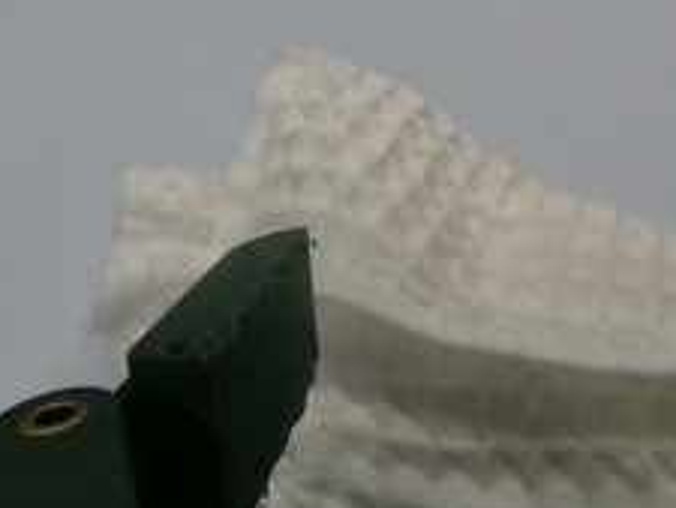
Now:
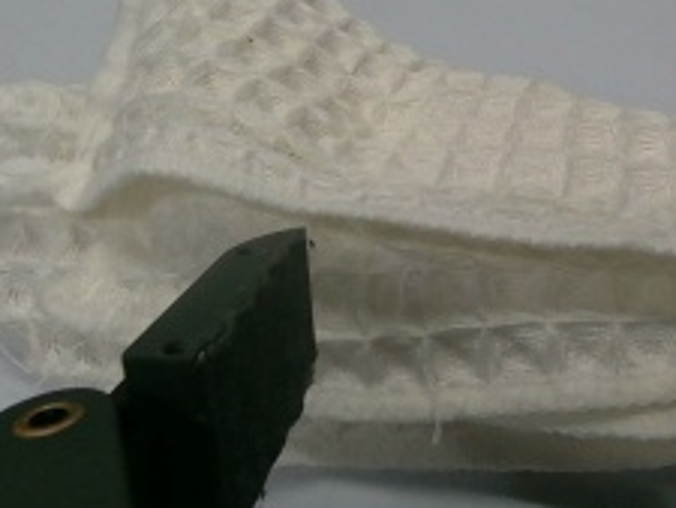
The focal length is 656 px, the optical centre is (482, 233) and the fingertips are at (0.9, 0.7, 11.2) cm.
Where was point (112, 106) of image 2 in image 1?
[245, 198]
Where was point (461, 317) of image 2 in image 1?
[566, 436]
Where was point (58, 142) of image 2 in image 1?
[196, 228]
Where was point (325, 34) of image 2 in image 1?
[440, 150]
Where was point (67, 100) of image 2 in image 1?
[204, 189]
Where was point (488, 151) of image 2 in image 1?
[589, 283]
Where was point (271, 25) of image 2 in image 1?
[397, 141]
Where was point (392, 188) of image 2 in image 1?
[513, 317]
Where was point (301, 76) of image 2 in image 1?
[422, 193]
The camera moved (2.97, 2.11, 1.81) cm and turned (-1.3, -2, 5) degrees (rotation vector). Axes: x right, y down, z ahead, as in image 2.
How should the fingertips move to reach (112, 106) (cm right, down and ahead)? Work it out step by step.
Same point in image 1: (245, 198)
Lens distortion: small
Without the rotation = (245, 198) rotated by (1.3, 2, -5) degrees = (268, 203)
Disparity in x = 268 - 112 = 156 px
Pixels from centre = 268 - 482 = -214 px
Depth = (focal length * move right - pixels from centre * move ahead) / disparity = (656 * 2.97 - (-214) * 1.81) / 156 = (1948.32 - (-387.34)) / 156 = 2335.66 / 156 = 15.0 cm
Right of the camera = (x - centre x) * depth / focal length = (112 - 482) * 15.0 / 656 = -8.5 cm
Down from the camera = (y - centre y) * depth / focal length = (106 - 233) * 15.0 / 656 = -2.9 cm
From the fingertips = (right, down, depth) - fingertips = (-8.5, -2.9, 15.0) - (0.9, 0.7, 11.2) = (-9.4, -3.6, 3.8) cm
Would the fingertips close on that exact spot? no
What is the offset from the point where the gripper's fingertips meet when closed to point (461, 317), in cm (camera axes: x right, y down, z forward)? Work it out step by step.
Same point in image 1: (566, 436)
Lens distortion: small
Without the rotation = (566, 436) rotated by (1.3, 2, -5) degrees = (605, 412)
Disparity in x = 605 - 461 = 144 px
Pixels from centre = 605 - 482 = 123 px
Depth = (focal length * move right - pixels from centre * move ahead) / disparity = (656 * 2.97 - 123 * 1.81) / 144 = (1948.32 - 222.63) / 144 = 1725.69 / 144 = 12.0 cm
Right of the camera = (x - centre x) * depth / focal length = (461 - 482) * 12.0 / 656 = -0.4 cm
Down from the camera = (y - centre y) * depth / focal length = (317 - 233) * 12.0 / 656 = 1.5 cm
From the fingertips = (right, down, depth) - fingertips = (-0.4, 1.5, 12.0) - (0.9, 0.7, 11.2) = (-1.3, 0.8, 0.8) cm
Would the fingertips close on that exact spot? maybe
